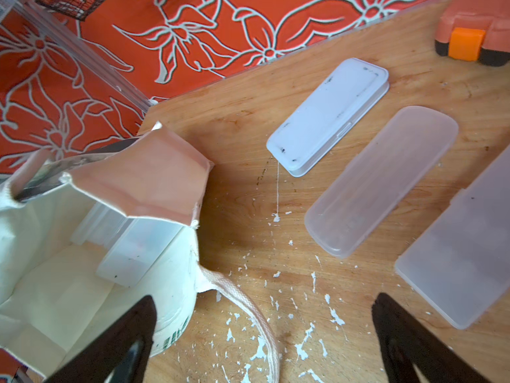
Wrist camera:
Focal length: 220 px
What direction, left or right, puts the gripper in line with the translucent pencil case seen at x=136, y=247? left
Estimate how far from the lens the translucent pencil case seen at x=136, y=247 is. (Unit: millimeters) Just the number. 382
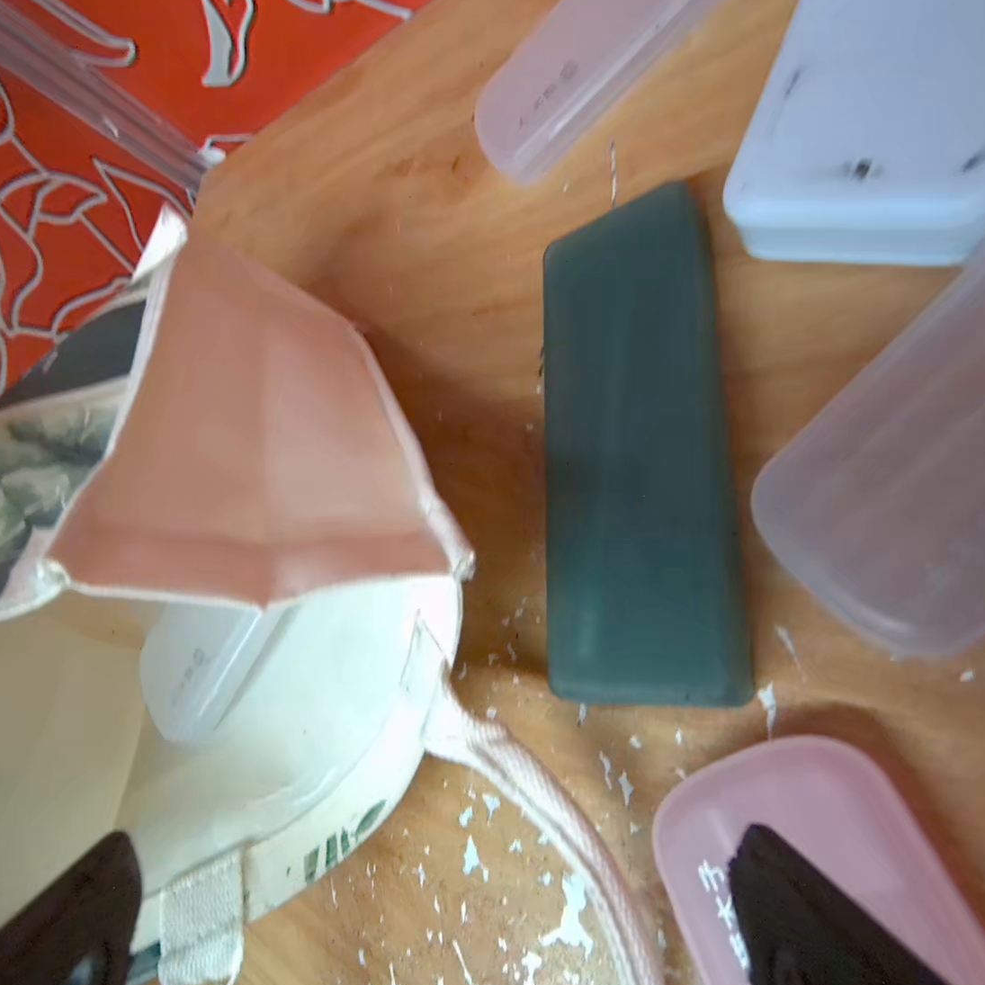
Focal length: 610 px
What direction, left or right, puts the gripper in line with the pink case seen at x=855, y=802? right
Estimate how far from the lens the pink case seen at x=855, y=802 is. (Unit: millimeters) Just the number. 176
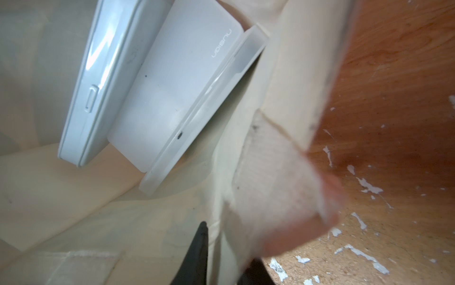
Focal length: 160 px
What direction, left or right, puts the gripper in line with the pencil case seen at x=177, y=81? left
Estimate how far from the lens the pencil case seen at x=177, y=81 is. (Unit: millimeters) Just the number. 171
